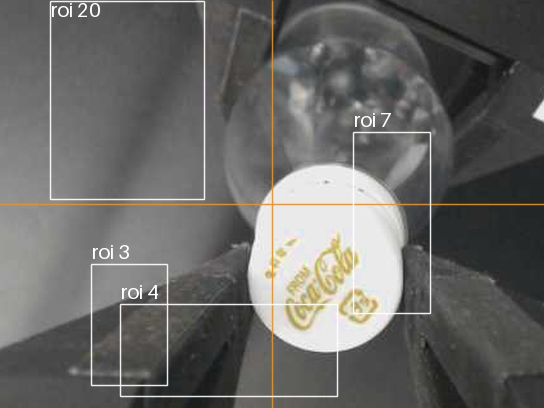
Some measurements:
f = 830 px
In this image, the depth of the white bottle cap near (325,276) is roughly 15.5 cm.
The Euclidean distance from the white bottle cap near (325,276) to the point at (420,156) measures 6.7 cm.
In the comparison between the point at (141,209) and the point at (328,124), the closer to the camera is the point at (328,124).
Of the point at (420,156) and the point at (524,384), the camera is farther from the point at (420,156).
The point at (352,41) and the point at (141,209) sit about 17.4 cm from each other.
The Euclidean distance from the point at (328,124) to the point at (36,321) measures 23.3 cm.
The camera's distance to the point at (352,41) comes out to 21.5 cm.
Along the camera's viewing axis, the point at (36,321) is 38.8 cm out.
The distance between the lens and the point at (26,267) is 37.9 cm.
